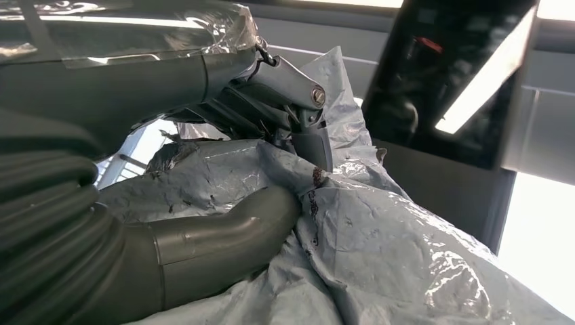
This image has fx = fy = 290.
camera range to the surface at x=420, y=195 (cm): 32.1
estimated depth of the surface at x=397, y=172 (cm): 33.8
